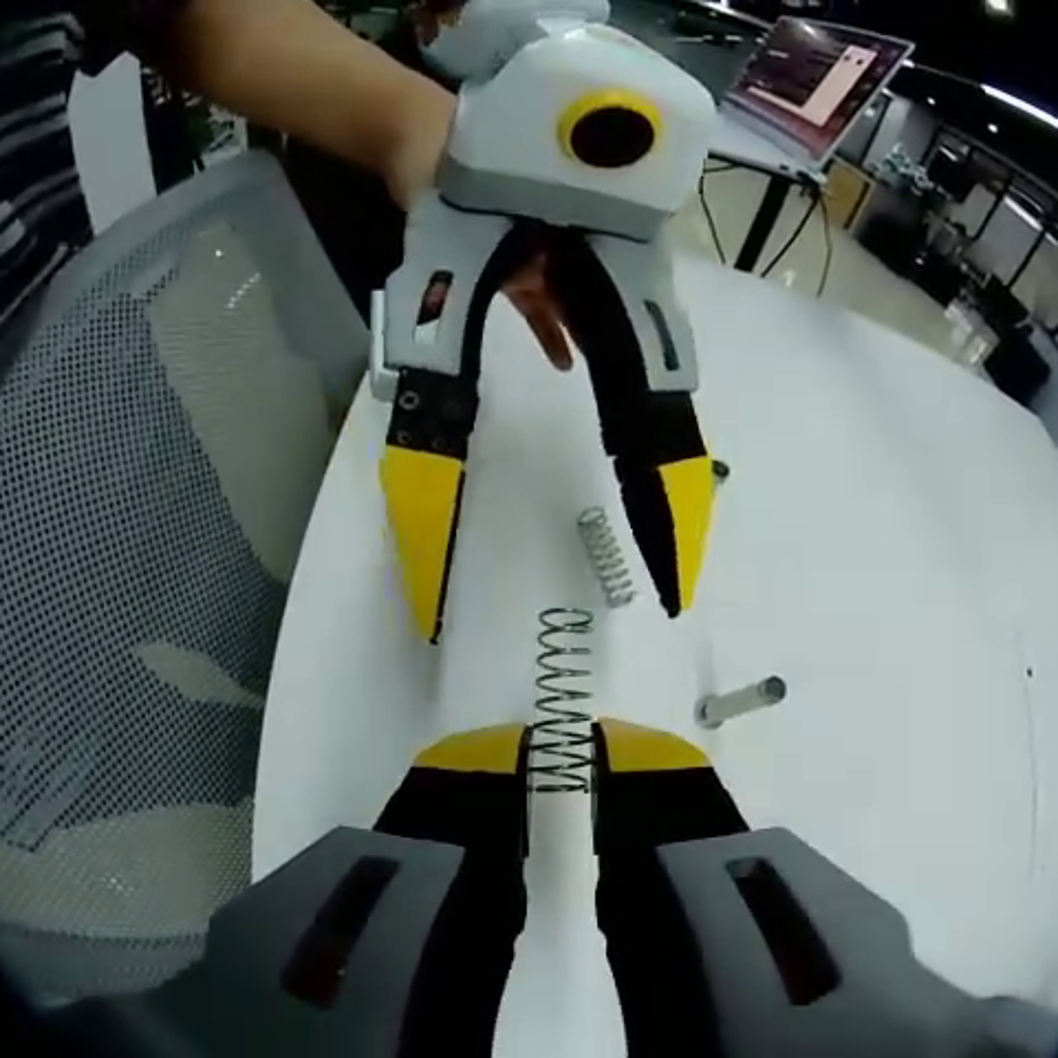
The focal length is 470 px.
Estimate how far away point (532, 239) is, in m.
0.134
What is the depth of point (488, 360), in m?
0.308
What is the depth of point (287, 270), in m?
0.222
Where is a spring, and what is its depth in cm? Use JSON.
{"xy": [602, 549], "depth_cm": 23.5}
